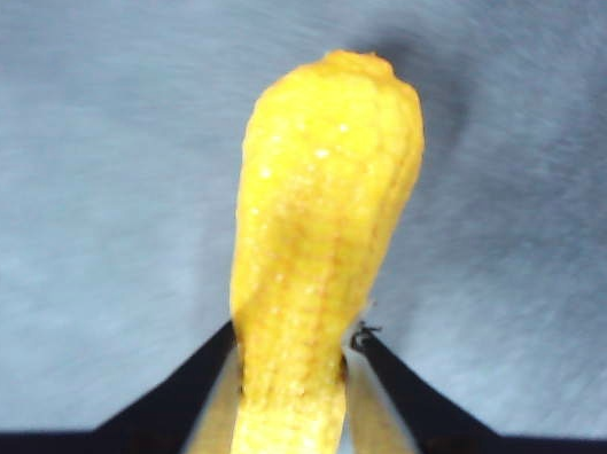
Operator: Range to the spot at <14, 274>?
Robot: 18.0 cm
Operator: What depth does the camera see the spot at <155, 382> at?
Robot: 18.0 cm
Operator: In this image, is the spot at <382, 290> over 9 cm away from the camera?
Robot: Yes
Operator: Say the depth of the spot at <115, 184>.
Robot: 16.9 cm
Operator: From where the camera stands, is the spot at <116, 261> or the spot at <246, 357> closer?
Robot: The spot at <246, 357>
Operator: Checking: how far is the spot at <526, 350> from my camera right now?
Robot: 15.9 cm
